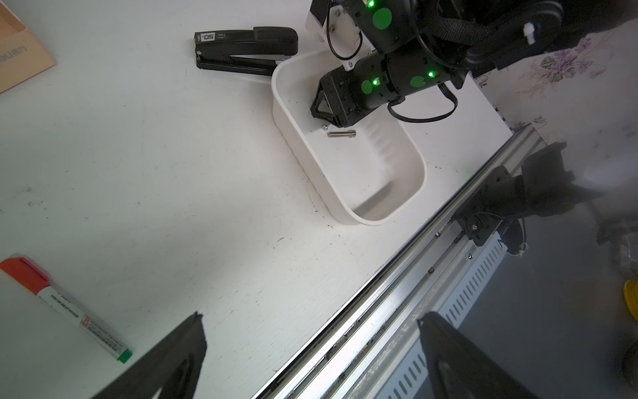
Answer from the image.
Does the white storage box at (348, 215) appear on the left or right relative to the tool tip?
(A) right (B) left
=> A
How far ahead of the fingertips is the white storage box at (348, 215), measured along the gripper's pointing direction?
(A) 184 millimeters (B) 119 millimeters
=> A
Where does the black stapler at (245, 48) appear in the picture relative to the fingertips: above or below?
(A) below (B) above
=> B
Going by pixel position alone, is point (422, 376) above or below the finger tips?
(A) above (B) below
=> B
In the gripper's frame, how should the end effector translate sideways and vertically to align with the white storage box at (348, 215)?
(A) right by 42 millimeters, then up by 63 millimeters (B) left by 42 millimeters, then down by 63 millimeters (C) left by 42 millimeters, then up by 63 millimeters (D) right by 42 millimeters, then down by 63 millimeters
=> D
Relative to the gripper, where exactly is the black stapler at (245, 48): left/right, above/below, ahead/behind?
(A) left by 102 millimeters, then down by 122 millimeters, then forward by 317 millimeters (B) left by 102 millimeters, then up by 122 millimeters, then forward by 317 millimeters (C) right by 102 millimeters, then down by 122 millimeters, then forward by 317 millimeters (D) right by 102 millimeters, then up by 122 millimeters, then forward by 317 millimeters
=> B
